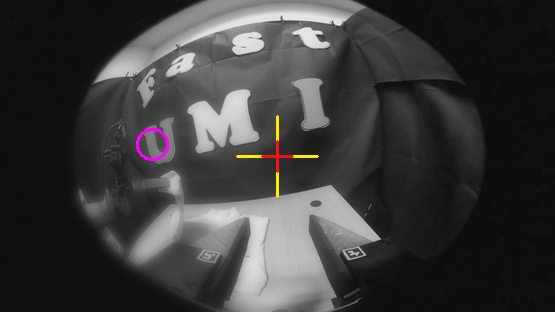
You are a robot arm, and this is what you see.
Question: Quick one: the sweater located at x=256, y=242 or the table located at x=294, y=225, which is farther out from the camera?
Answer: table

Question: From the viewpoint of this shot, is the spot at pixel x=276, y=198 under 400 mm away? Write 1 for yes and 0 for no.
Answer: 0

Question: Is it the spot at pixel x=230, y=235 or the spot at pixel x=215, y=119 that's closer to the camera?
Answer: spot at pixel x=230, y=235

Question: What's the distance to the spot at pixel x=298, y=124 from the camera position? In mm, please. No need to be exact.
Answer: 672

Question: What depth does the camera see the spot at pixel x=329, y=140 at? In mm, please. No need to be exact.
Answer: 706

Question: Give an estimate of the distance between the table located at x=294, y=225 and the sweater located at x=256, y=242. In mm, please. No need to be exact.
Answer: 173

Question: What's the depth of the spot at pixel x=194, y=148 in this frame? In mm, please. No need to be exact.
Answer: 658

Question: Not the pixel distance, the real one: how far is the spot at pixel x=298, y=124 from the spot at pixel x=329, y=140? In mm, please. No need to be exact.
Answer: 193

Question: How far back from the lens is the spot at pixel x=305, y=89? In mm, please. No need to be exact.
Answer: 618

